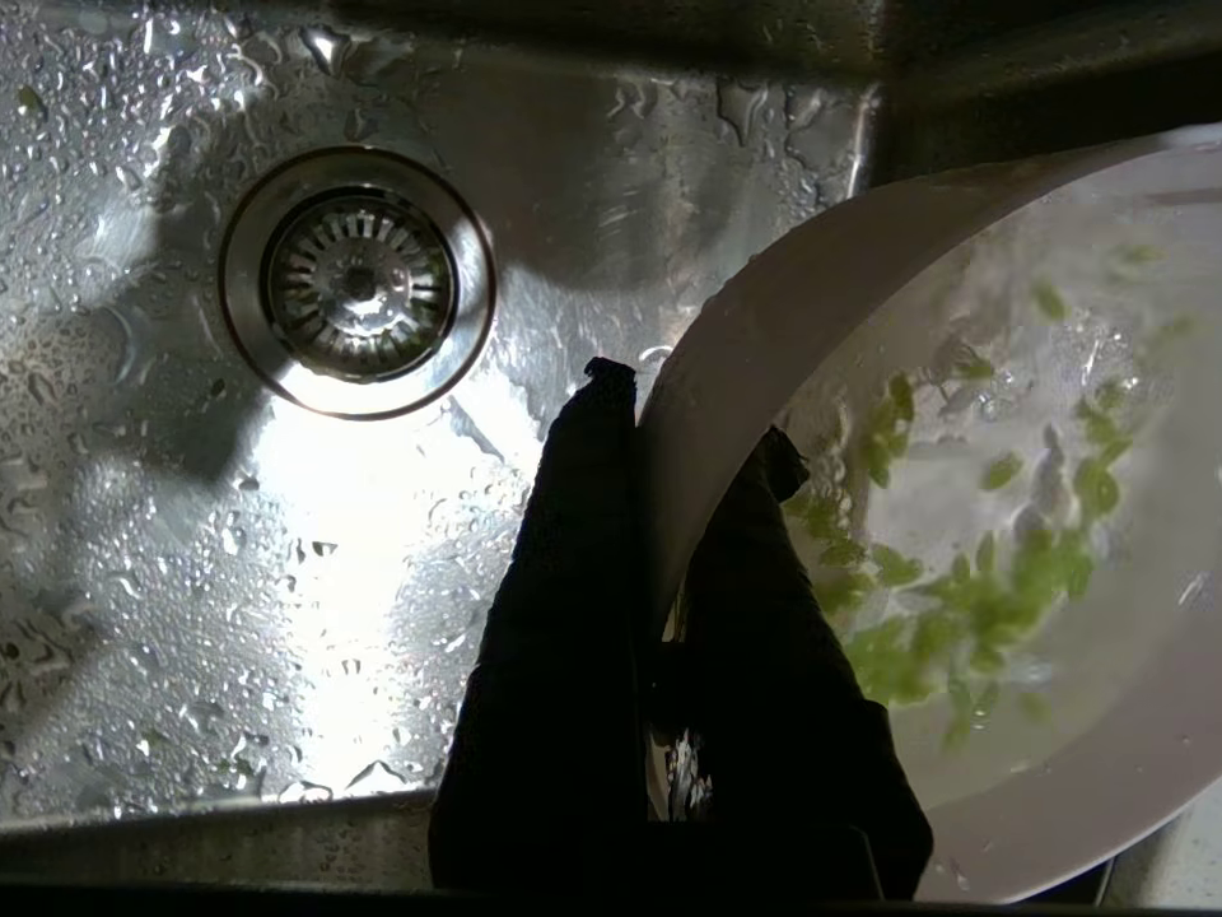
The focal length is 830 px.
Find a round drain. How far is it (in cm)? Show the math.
Pixel: (355, 282)
Edge pixels: (220, 283), (491, 283)
Apparent size = 491 - 220 = 271 px
Actual size ≈ 12.2 cm
Distance = focal length × actual size / apparent size = 830 × 12.2 / 271 = 37.4 cm
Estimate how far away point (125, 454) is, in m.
0.378
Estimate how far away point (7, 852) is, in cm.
40.7
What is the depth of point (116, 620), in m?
0.399
